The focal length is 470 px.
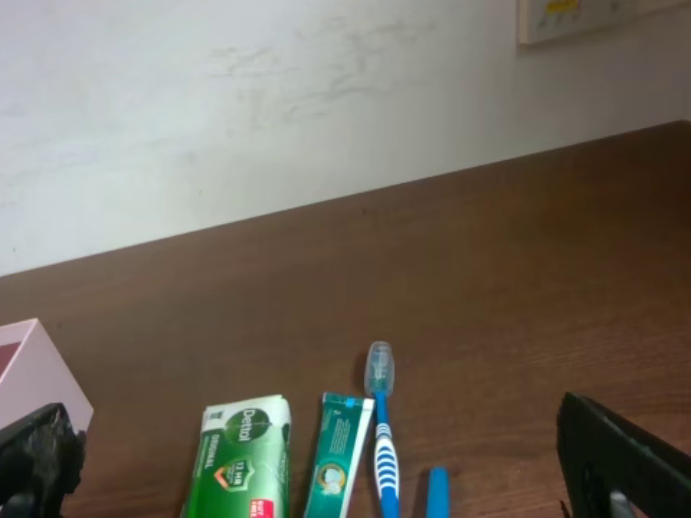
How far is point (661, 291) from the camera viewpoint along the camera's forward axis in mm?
376

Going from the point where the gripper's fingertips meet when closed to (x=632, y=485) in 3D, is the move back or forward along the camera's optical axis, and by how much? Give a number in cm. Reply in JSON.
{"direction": "back", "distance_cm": 2.3}

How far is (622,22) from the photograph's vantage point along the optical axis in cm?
59.9

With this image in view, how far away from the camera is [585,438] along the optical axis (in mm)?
82

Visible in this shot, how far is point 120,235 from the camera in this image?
59.7cm

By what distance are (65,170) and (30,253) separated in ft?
0.441

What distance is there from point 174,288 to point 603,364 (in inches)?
15.44

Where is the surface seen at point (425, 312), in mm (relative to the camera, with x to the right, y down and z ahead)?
(64, 44, 394)

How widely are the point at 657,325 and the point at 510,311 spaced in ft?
0.307

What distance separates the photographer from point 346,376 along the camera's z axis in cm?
34.3

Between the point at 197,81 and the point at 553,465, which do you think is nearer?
the point at 553,465

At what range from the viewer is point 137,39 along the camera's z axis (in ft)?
1.634

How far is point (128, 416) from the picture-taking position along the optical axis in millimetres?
336

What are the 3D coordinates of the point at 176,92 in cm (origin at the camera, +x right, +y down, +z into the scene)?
(-20.0, -19.7, 53.2)

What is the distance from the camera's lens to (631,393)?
0.298 m

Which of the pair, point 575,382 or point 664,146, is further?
point 664,146

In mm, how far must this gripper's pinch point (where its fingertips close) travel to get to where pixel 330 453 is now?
188

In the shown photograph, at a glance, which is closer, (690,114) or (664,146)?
(664,146)

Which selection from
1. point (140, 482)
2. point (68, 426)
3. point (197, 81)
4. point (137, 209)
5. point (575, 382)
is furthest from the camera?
point (137, 209)

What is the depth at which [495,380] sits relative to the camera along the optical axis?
321 millimetres

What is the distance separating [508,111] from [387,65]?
17.3 centimetres

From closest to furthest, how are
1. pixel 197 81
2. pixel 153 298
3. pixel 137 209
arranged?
pixel 153 298 → pixel 197 81 → pixel 137 209

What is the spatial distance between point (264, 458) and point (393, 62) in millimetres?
476

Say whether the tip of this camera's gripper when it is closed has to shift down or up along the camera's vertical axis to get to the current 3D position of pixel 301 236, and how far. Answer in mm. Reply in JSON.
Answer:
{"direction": "up", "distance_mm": 61}

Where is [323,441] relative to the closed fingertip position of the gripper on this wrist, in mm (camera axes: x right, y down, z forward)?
(-3, 73, 182)

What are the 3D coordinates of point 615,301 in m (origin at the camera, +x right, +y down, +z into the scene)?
(0.202, 0.032, 0.374)

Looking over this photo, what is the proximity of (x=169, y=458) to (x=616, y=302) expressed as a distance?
1.124 ft
